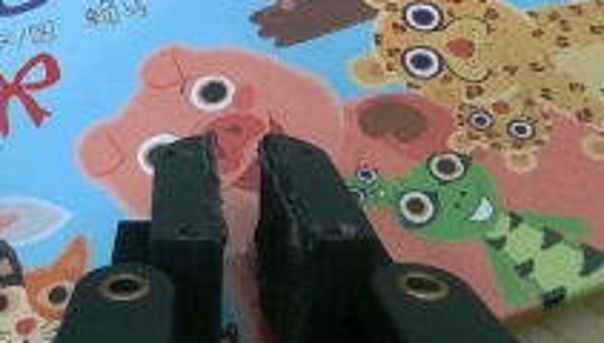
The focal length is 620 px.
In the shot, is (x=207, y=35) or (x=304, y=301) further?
(x=207, y=35)

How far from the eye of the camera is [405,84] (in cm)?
13.1

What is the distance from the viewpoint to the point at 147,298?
64 millimetres

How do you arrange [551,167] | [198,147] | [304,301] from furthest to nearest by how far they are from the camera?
1. [551,167]
2. [198,147]
3. [304,301]

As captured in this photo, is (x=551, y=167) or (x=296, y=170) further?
(x=551, y=167)

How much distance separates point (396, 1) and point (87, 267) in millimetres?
94

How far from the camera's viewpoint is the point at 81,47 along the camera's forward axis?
0.14 meters

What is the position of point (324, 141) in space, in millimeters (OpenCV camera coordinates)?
(4, -6, 120)

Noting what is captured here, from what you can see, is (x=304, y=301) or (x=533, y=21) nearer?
(x=304, y=301)

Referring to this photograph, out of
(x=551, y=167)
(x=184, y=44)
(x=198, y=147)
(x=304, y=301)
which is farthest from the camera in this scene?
(x=184, y=44)

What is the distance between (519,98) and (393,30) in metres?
0.03

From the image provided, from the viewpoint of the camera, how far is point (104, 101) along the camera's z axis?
129 millimetres

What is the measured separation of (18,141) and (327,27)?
7.3cm

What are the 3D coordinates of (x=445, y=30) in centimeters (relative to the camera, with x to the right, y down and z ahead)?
(3.0, -3.1, 14.2)

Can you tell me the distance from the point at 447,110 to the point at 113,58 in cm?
7.3

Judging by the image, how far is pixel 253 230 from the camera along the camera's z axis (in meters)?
0.10

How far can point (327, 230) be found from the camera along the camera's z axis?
75 millimetres

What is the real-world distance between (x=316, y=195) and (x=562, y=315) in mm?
72

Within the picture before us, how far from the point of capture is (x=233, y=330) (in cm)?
9.6

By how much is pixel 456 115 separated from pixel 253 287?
2.10 inches

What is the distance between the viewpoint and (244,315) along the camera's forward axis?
98 mm

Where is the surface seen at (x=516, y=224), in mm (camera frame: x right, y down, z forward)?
(34, 8, 109)

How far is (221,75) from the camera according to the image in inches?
5.25
